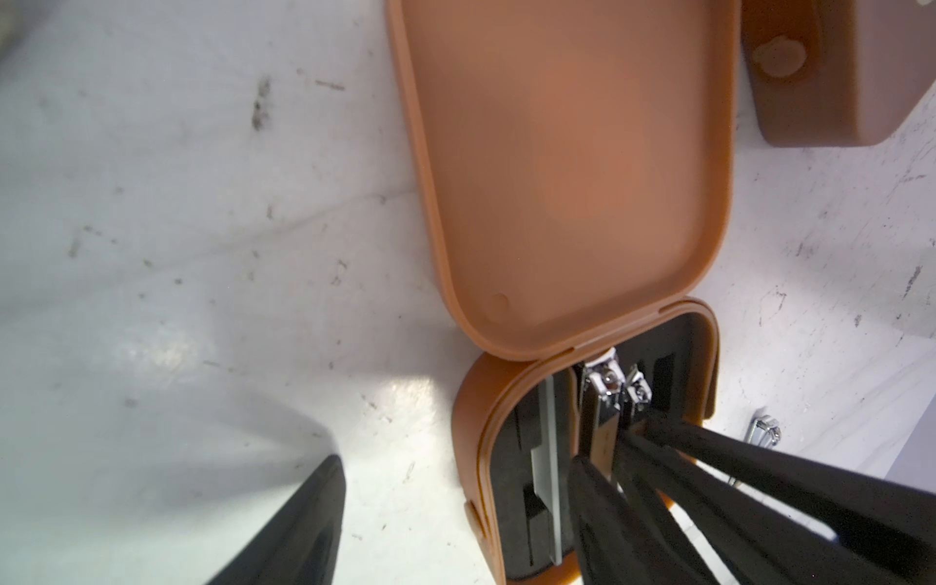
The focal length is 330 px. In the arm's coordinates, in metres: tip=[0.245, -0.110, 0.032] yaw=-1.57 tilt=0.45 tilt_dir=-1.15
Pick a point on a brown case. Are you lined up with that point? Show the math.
Brown case: at (570, 104)
Going straight down, the gripper lands at: (446, 445)
Error right in the picture ≈ 0.035 m
Error up in the picture ≈ 0.095 m
Picture right, in the arm's axes = (cos(yaw), sin(yaw)) = (cos(-1.57), sin(-1.57)) = (0.001, -1.000)
Picture up, in the arm's axes = (-sin(yaw), cos(yaw)) = (1.000, 0.001)
Move = error right * picture right + error up * picture up = 0.035 * (0.001, -1.000) + 0.095 * (1.000, 0.001) = (0.095, -0.035) m
Target = tip + move = (0.245, -0.110) + (0.095, -0.035) = (0.340, -0.145) m
Length of the move = sqrt(0.095^2 + (-0.035)^2) = 0.101 m
Lined up (within 0.02 m)? 0.101 >= 0.02, so no
